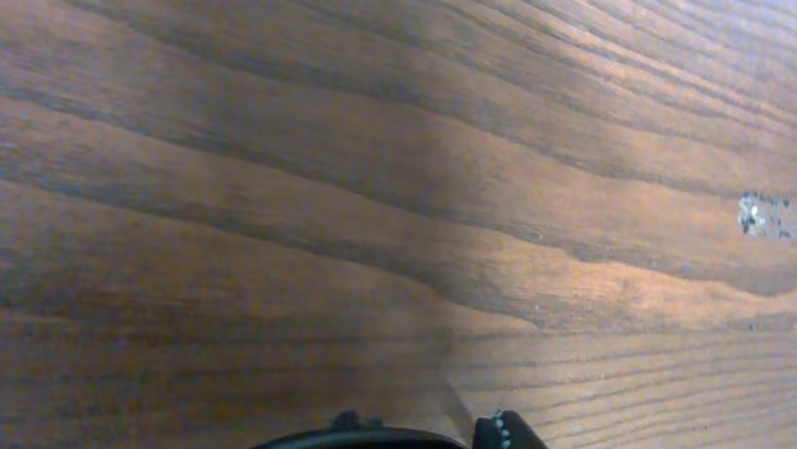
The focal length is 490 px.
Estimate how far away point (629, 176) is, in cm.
14.8
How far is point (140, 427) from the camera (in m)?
0.085
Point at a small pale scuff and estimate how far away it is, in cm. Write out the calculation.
Location: (772, 217)
Opposite edges: (789, 238), (792, 202)
Size in pixels = √((792 - 789)² + (238 - 202)²) = 36 px
True size ≈ 1.5 cm
Depth = focal length · true size / size in pixels = 490 · 1.5 / 36 = 20.4 cm
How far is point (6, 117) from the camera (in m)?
0.077
